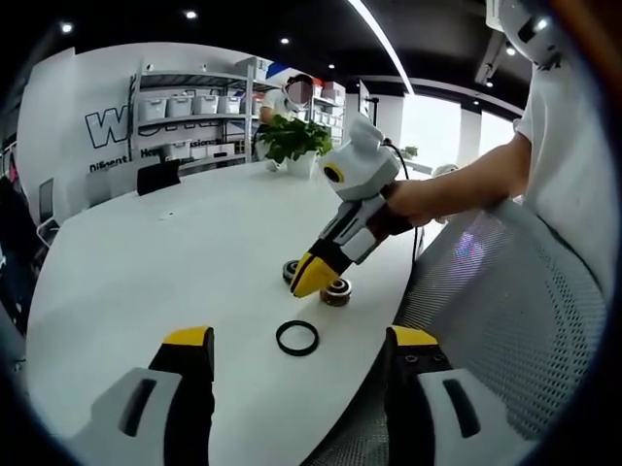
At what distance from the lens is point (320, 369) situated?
6.76 inches

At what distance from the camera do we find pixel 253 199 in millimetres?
621

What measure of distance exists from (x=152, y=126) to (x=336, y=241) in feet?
8.965

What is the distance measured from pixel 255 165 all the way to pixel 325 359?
126.3cm

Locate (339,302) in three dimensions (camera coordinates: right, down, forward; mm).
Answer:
(42, 84, 248)

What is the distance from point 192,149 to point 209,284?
8.120 feet

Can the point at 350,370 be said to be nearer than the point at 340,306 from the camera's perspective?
Yes

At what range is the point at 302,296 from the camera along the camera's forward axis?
8.26 inches

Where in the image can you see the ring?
[296, 337]

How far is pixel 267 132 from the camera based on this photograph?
875mm

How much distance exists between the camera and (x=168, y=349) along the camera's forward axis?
0.070m

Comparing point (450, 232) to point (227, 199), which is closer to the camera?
point (450, 232)

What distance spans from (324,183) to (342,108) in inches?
191.35

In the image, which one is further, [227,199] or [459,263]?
[227,199]

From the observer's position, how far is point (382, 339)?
0.204m

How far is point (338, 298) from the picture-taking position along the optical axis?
0.806 feet

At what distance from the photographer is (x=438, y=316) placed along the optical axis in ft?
0.724

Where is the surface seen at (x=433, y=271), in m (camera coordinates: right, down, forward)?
(0.214, 0.060, 0.295)
